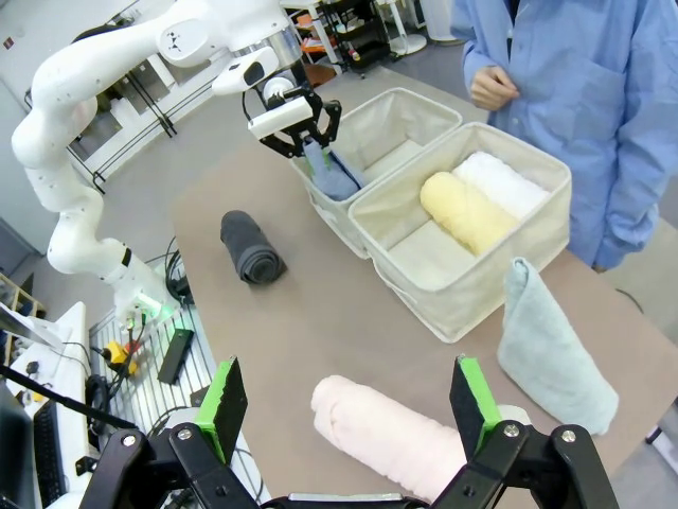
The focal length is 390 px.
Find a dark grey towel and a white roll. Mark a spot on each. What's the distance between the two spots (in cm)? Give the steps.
Dark grey towel: pixel (260, 265), depth ≈ 69.5 cm
White roll: pixel (485, 172), depth ≈ 59.4 cm
Difference across the image ≈ 41.6 cm
Depth difference = 69.5 − 59.4 = 10.1 cm
Total distance = √(difference across the image² + depth difference²) = √(41.6² + 10.1²) = 42.8 cm
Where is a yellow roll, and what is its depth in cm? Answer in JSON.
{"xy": [477, 222], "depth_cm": 55.2}
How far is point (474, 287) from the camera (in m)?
0.468
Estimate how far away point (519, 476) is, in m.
0.088
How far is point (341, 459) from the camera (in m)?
0.497
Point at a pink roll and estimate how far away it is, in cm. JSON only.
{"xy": [398, 442], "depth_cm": 41.7}
